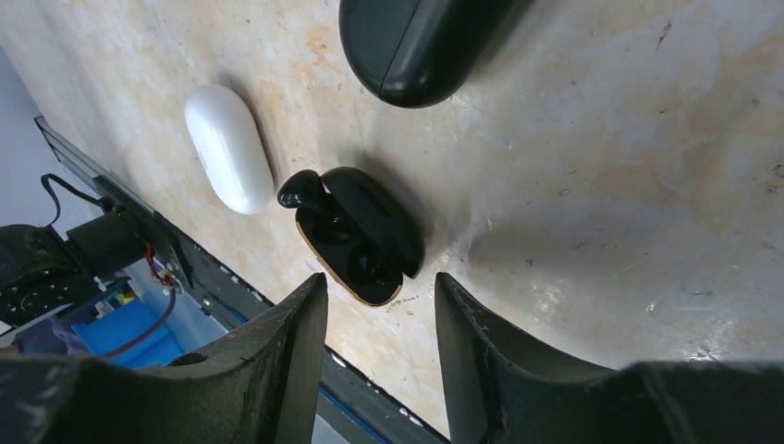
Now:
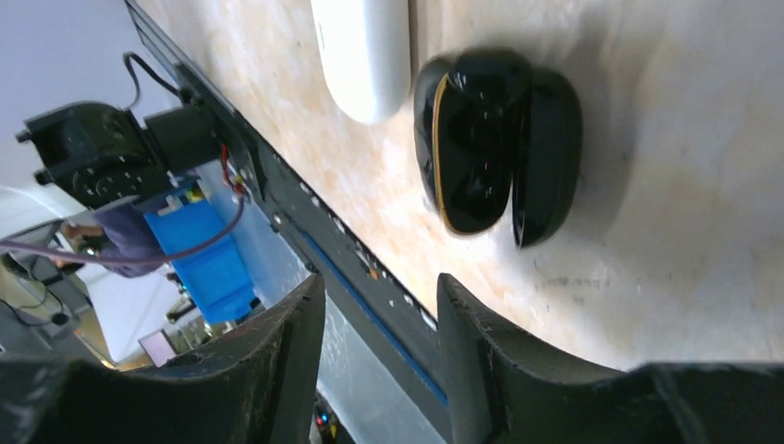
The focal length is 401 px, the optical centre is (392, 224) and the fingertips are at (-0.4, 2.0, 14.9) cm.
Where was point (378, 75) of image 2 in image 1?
[245, 183]
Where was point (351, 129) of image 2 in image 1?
[247, 217]
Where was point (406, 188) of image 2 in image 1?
[293, 256]
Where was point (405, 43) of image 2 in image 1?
[262, 159]
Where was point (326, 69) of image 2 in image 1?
[210, 178]
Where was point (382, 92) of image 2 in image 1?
[251, 193]
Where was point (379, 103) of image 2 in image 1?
[251, 200]
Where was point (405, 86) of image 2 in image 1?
[269, 187]
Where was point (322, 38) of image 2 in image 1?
[202, 157]
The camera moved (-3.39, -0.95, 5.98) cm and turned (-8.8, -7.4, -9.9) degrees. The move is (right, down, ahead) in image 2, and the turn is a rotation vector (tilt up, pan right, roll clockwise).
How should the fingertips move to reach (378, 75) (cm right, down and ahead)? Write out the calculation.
Same point in image 1: (245, 183)
Lens distortion: small
With the camera's turn undone = (245, 183) rotated by (8.8, 7.4, 9.9) degrees = (312, 102)
Disparity in x = 312 - 378 = -66 px
Pixels from centre = 312 - 392 = -80 px
Depth = (focal length · move right - pixels from centre · move ahead) / disparity = (401 · (-3.39) - (-80) · 5.98) / (-66) = (-1359.39 - (-478.4)) / (-66) = -880.99 / (-66) = 13.3 cm
Right of the camera = (x - centre x) · depth / focal length = (378 - 392) · 13.3 / 401 = -0.5 cm
Down from the camera = (y - centre y) · depth / focal length = (75 - 224) · 13.3 / 401 = -4.9 cm
From the fingertips = (right, down, depth) - fingertips = (-0.5, -4.9, 13.3) - (-0.4, 2.0, 14.9) = (-0.1, -6.9, -1.6) cm
Between the fingers? no
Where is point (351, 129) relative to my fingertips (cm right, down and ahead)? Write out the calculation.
Same point in image 1: (247, 217)
Lens distortion: small
With the camera's turn undone = (247, 217) rotated by (8.8, 7.4, 9.9) degrees = (309, 136)
Disparity in x = 309 - 351 = -42 px
Pixels from centre = 309 - 392 = -83 px
Depth = (focal length · move right - pixels from centre · move ahead) / disparity = (401 · (-3.39) - (-83) · 5.98) / (-42) = (-1359.39 - (-496.34)) / (-42) = -863.05 / (-42) = 20.5 cm
Right of the camera = (x - centre x) · depth / focal length = (351 - 392) · 20.5 / 401 = -2.1 cm
Down from the camera = (y - centre y) · depth / focal length = (129 - 224) · 20.5 / 401 = -4.9 cm
From the fingertips = (right, down, depth) - fingertips = (-2.1, -4.9, 20.5) - (-0.4, 2.0, 14.9) = (-1.7, -6.9, 5.6) cm
Between the fingers? no
